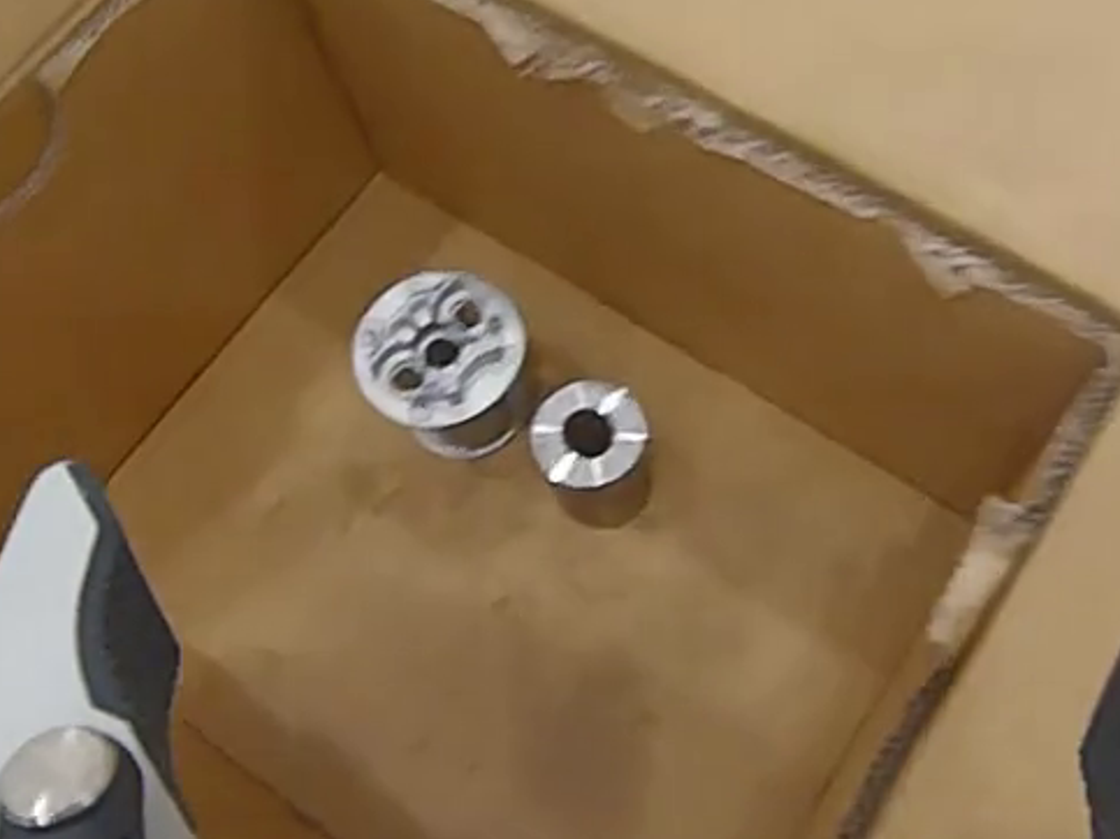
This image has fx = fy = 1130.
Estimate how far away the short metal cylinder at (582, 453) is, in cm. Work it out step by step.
True size: about 4.0 cm
Endpoints: (532, 453), (650, 453)
Apparent size = 650 - 532 = 118 px
Depth = focal length * true size / apparent size = 1130 * 4.0 / 118 = 38.3 cm
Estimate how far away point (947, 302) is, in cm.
30.9
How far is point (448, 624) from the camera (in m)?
0.408
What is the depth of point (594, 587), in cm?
41.2
